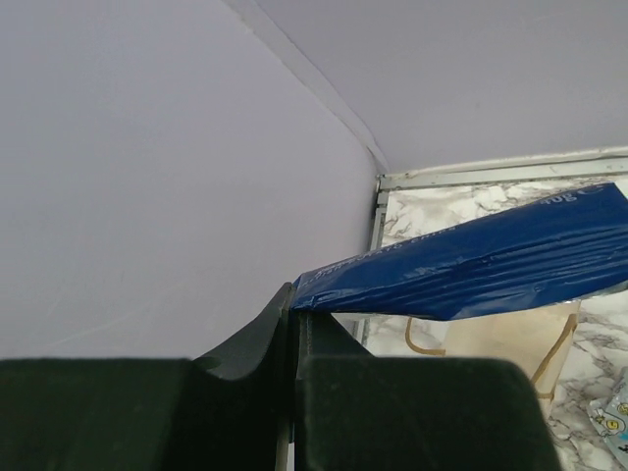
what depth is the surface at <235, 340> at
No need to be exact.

approx. 9 cm

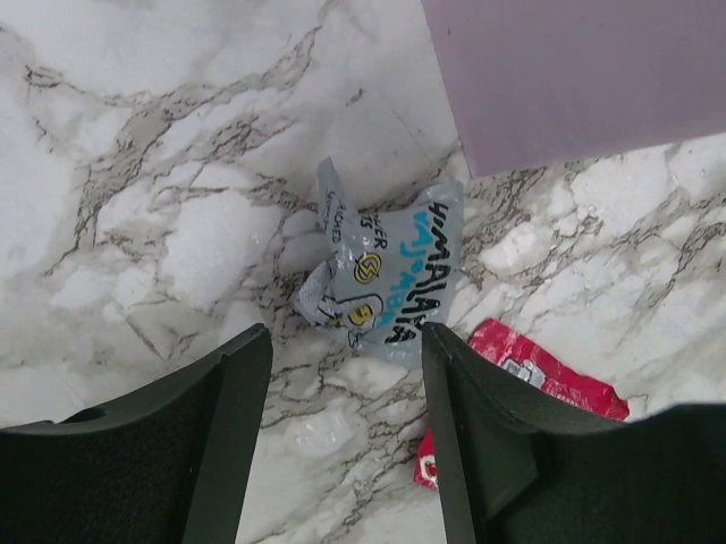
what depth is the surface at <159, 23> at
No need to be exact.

approx. 18 cm

